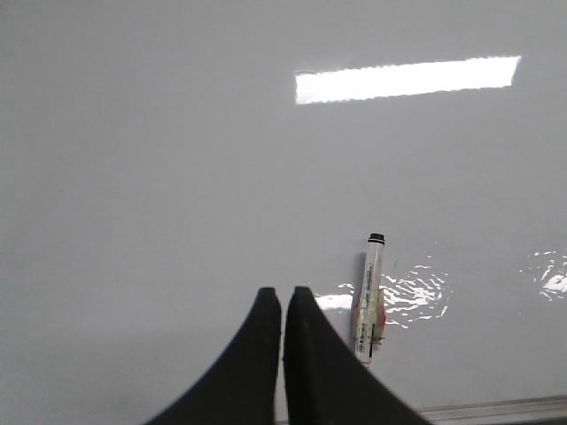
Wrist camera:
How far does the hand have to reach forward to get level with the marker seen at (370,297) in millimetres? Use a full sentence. Counting only the direction the gripper points, the marker seen at (370,297) is ahead of the jaw tips by 232 millimeters.
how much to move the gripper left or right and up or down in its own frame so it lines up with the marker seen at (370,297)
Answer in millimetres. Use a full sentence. To center the marker seen at (370,297) on the tool axis, the gripper moves 80 millimeters to the right and 148 millimeters down.
